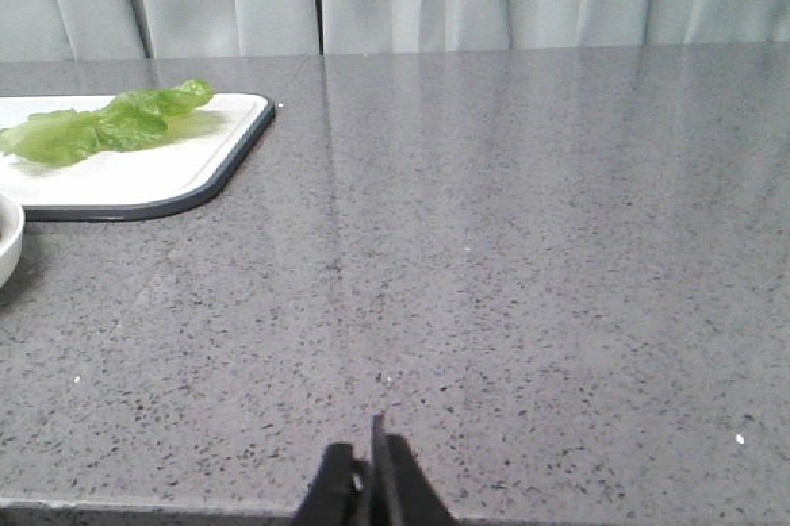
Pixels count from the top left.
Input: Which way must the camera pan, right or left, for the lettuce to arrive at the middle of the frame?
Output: left
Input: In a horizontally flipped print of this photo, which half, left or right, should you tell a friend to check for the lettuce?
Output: right
